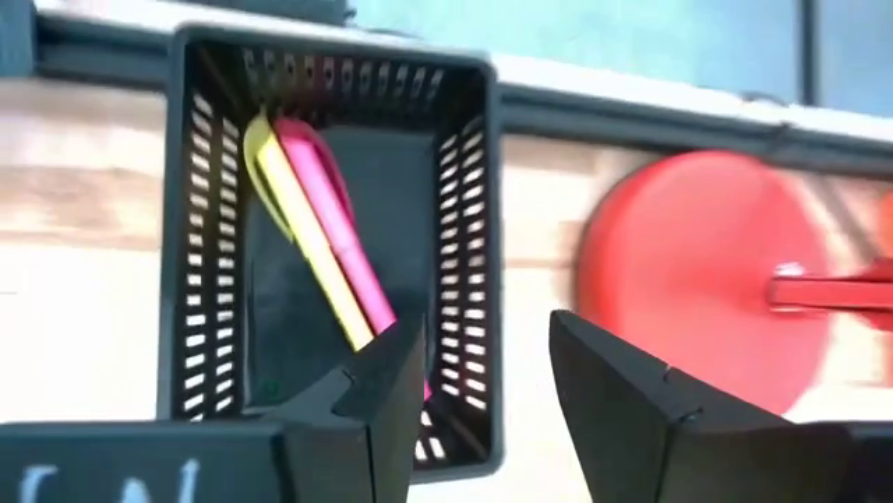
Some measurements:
Looking through the camera, the yellow marker at (302, 229) is about 19.0cm away.
The pink marker at (342, 229) lies to the gripper's left.
To be in line with the yellow marker at (302, 229), the fingertips should slide 7.3cm left.
